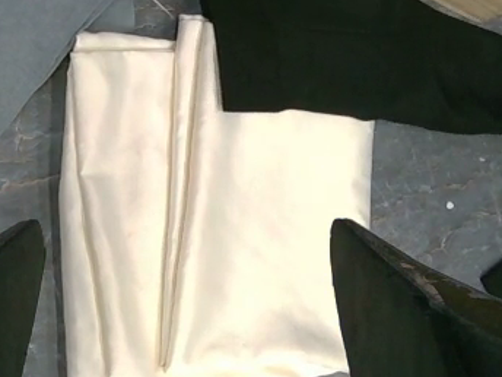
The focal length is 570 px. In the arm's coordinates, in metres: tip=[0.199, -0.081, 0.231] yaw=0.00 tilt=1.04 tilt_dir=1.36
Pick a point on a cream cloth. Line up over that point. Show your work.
Cream cloth: pixel (199, 208)
Going straight down, the gripper lands at: (68, 228)
Error right in the picture ≈ 0.082 m
Error up in the picture ≈ 0.012 m
Picture right, in the arm's axes = (cos(yaw), sin(yaw)) = (cos(0.00), sin(0.00)) = (1.000, 0.000)
Picture up, in the arm's axes = (-sin(yaw), cos(yaw)) = (0.000, 1.000)
Move = error right × picture right + error up × picture up = 0.082 × (1.000, 0.000) + 0.012 × (0.000, 1.000) = (0.082, 0.012) m
New position = tip + move = (0.199, -0.081) + (0.082, 0.012) = (0.281, -0.069) m
Distance to move = √(0.082² + 0.012²) = 0.083 m
Lined up already (within 0.02 m)? 0.083 ≥ 0.02, so no
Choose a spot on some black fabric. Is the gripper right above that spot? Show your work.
Black fabric: pixel (321, 40)
Going straight down, the gripper lands at: (68, 228)
Error right in the picture ≈ 0.175 m
Error up in the picture ≈ 0.132 m
Picture right, in the arm's axes = (cos(yaw), sin(yaw)) = (cos(0.00), sin(0.00)) = (1.000, 0.000)
Picture up, in the arm's axes = (-sin(yaw), cos(yaw)) = (0.000, 1.000)
Move = error right × picture right + error up × picture up = 0.175 × (1.000, 0.000) + 0.132 × (0.000, 1.000) = (0.175, 0.132) m
New position = tip + move = (0.199, -0.081) + (0.175, 0.132) = (0.374, 0.051) m
Distance to move = √(0.175² + 0.132²) = 0.219 m
Lined up (within 0.02 m)? 0.219 ≥ 0.02, so no
